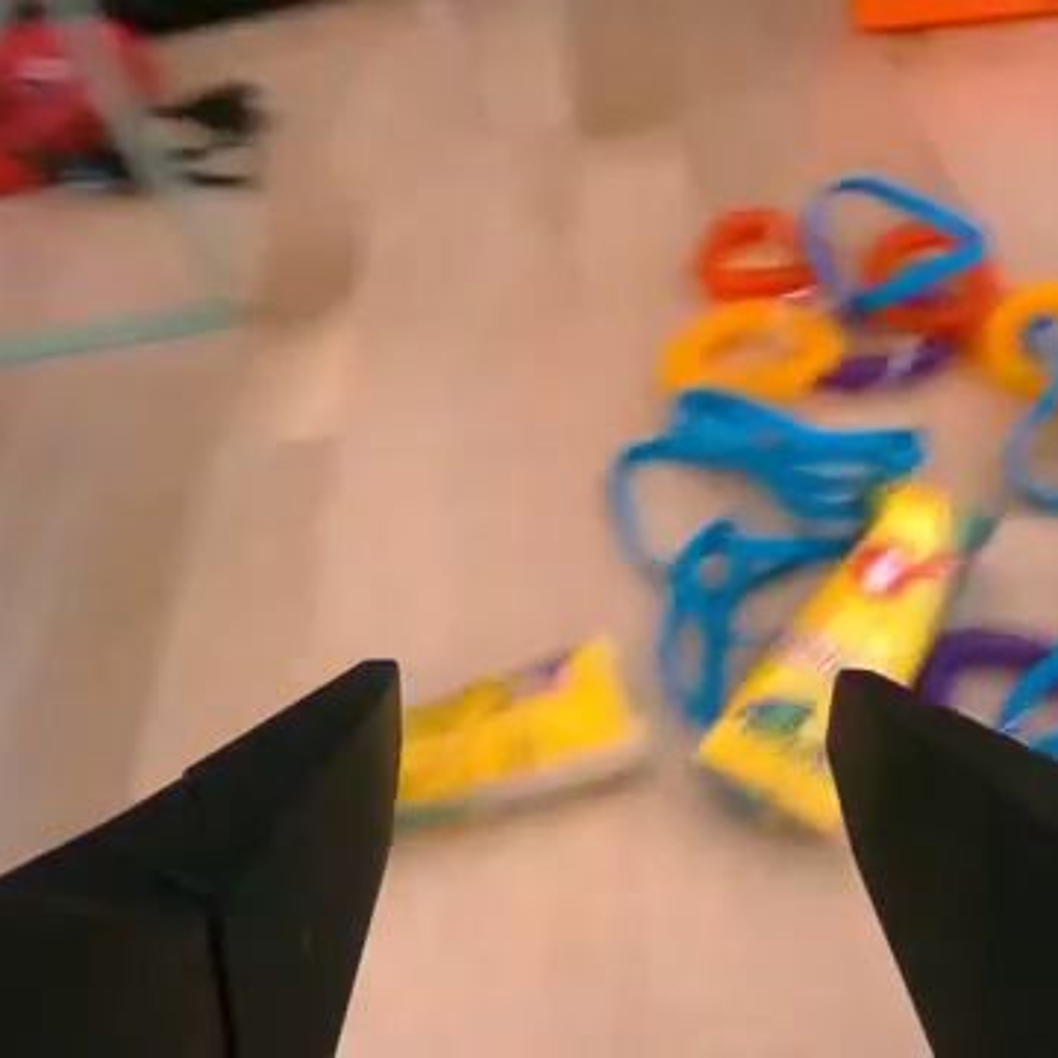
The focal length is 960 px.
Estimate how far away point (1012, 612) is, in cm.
23.1
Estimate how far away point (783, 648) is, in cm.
22.0
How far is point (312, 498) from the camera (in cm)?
29.3
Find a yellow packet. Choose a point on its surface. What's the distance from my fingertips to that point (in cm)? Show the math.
Where the fingertips would meet: pixel (608, 705), depth ≈ 11.0 cm
Yellow packet: pixel (509, 730), depth ≈ 22.9 cm
Ahead = object depth - fingertip depth = 22.9 - 11.0 = 11.9 cm
Right of the fingertips ≈ -1.3 cm
Down from the fingertips ≈ 2.7 cm
Straight-line distance = sqrt(ahead^2 + right^2 + down^2) = sqrt(11.9^2 + (-1.3)^2 + 2.7^2) = 12.3 cm
